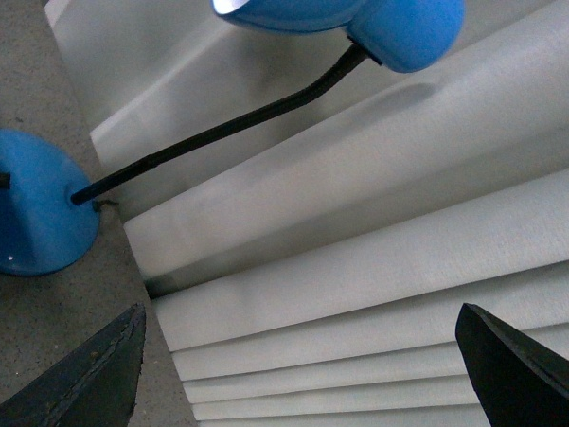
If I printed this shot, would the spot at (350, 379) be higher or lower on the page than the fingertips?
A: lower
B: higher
A
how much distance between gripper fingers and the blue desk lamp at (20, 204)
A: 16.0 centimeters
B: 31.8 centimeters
B
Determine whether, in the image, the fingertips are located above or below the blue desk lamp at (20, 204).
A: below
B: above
A
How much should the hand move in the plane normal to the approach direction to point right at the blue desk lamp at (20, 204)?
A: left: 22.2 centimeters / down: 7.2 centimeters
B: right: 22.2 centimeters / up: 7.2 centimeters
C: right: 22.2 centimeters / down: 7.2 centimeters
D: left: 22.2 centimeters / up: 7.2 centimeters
A
